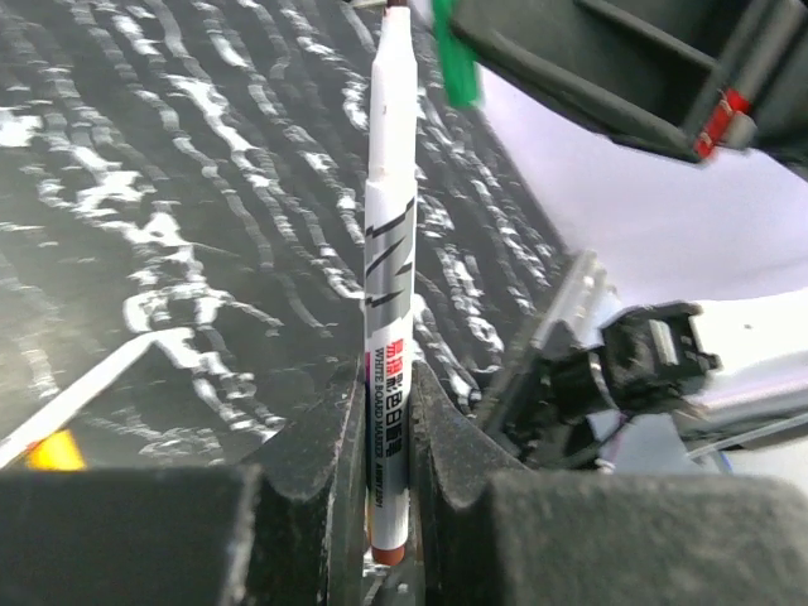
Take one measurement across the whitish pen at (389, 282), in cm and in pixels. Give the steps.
True size ≈ 1.0 cm
Opposite edges: (364, 282), (414, 283)
Apparent size = √((414 − 364)² + (283 − 282)²) = 50 px
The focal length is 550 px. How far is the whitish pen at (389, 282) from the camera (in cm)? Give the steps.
Depth = focal length × true size ÷ apparent size = 550 × 1.0 ÷ 50 = 11.0 cm
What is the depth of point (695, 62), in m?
0.158
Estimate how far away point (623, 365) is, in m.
0.464
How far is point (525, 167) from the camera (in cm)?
73.0
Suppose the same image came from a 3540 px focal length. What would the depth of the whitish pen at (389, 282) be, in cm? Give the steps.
Depth = focal length × true size ÷ apparent size = 3540 × 1.0 ÷ 50 = 70.8 cm
